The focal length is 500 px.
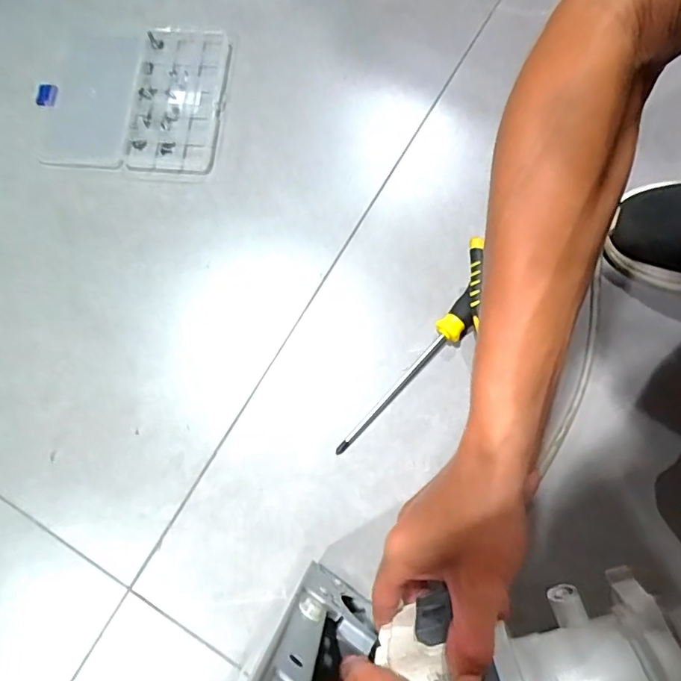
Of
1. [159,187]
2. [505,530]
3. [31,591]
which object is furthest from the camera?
[159,187]

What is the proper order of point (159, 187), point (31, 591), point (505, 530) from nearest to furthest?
point (505, 530) → point (31, 591) → point (159, 187)

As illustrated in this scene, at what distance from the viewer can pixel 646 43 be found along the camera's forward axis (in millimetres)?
216

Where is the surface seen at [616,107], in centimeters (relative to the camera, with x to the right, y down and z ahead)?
(12.5, -10.6, 22.4)

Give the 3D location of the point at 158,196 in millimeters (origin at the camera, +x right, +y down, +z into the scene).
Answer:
(-193, -154, 526)

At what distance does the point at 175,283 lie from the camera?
1.655 feet

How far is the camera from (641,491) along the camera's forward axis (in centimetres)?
44.5

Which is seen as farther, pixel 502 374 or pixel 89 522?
pixel 89 522

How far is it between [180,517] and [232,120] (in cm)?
42.1

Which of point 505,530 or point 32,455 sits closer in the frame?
point 505,530

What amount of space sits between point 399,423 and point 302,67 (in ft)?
1.389

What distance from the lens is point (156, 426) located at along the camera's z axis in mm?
477

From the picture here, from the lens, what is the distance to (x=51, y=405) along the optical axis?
480mm

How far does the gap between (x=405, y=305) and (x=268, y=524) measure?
9.57 inches

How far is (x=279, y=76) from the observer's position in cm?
56.6

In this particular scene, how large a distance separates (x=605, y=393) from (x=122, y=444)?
45.7 centimetres

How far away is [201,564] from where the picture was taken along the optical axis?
0.438 metres

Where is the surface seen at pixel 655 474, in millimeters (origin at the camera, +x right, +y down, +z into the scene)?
(283, 120, 445)

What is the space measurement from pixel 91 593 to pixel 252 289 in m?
0.314

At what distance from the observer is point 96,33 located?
57.8 centimetres

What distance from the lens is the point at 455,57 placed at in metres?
0.603

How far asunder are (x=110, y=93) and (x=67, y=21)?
0.335ft

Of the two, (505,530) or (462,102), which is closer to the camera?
(505,530)
